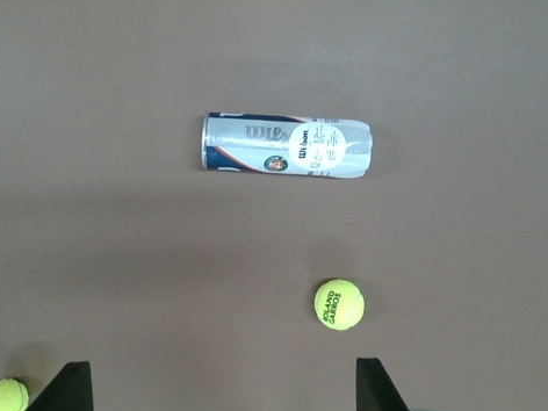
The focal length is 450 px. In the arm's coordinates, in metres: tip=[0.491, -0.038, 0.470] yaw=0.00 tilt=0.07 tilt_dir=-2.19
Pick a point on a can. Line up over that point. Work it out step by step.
Can: at (276, 144)
Going straight down, the gripper lands at: (257, 186)
Error right in the image ≈ 0.026 m
Error up in the image ≈ 0.062 m
Image right, in the arm's axes = (cos(yaw), sin(yaw)) = (cos(0.00), sin(0.00)) = (1.000, 0.000)
Image up, in the arm's axes = (-sin(yaw), cos(yaw)) = (0.000, 1.000)
Move = error right × image right + error up × image up = 0.026 × (1.000, 0.000) + 0.062 × (0.000, 1.000) = (0.026, 0.062) m
Target = tip + move = (0.491, -0.038) + (0.026, 0.062) = (0.517, 0.024) m
Length of the move = √(0.026² + 0.062²) = 0.067 m
Lined up before moving (within 0.02 m)? 0.067 ≥ 0.02, so no
